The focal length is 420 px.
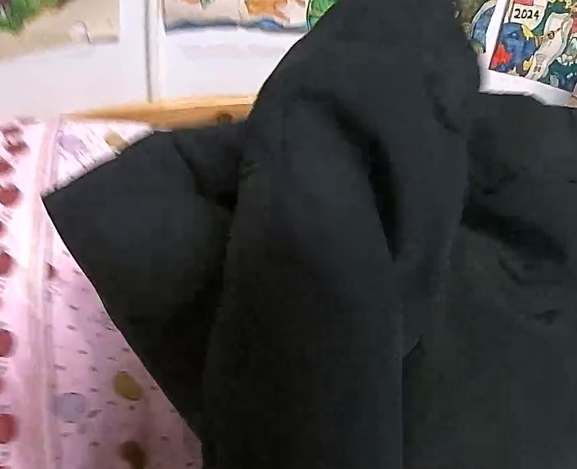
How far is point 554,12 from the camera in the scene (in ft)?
1.946

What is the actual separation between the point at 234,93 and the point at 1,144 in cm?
38.8

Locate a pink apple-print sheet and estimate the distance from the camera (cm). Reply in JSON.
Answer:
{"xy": [86, 380], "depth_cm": 20.5}

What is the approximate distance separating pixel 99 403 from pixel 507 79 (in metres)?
0.798

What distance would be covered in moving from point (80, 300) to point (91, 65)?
42.1 centimetres

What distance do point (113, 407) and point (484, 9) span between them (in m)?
0.742

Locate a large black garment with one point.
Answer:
(540, 312)

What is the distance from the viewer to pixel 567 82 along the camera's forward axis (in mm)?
700

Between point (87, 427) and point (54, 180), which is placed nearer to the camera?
point (87, 427)

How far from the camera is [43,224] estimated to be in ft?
0.795

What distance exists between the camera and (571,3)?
0.582 meters

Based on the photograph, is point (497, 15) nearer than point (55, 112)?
No

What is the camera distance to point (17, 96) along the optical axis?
1.620 ft

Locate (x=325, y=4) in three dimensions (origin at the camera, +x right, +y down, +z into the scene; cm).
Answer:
(5.0, -33.4, 54.0)

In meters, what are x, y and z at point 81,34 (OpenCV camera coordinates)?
(-0.275, -0.283, 0.477)

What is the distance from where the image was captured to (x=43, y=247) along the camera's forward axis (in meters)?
0.234

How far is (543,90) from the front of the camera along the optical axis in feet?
2.312

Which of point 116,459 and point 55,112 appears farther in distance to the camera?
point 55,112

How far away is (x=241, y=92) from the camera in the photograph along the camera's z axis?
601 millimetres
